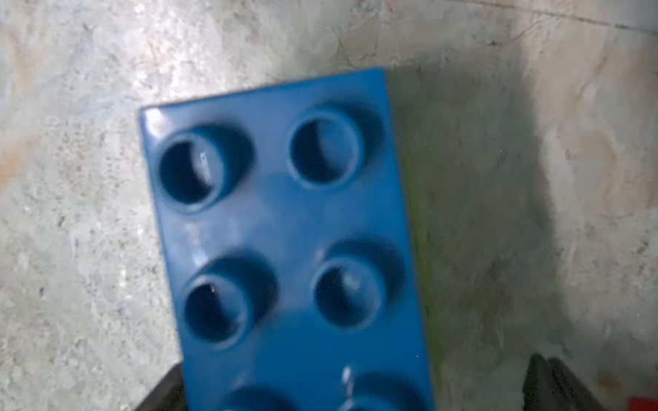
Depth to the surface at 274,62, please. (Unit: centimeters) It's 10.1 centimetres away.
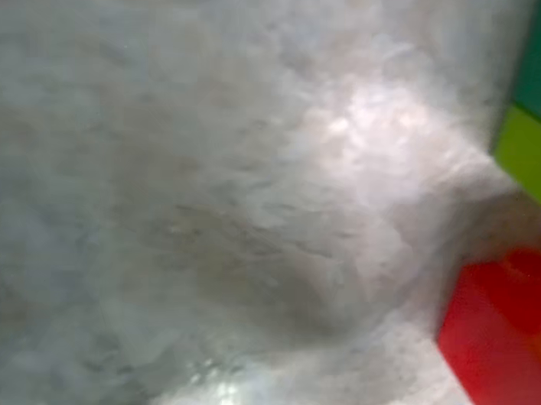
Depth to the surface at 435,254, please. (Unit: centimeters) It's 8.9 centimetres away.
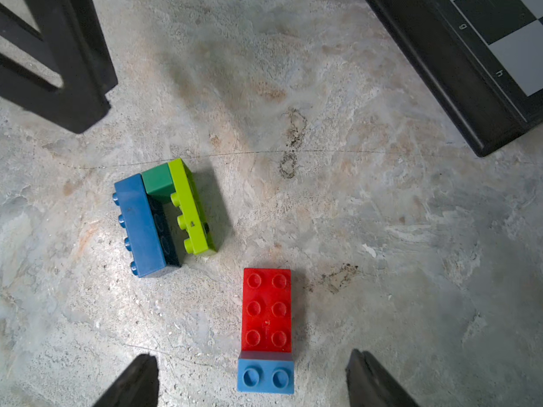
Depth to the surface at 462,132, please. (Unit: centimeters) It's 23.5 centimetres away.
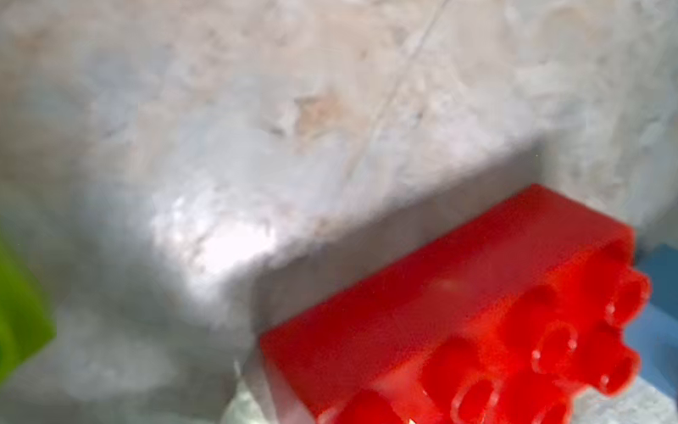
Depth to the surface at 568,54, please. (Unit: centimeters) It's 11.4 centimetres away.
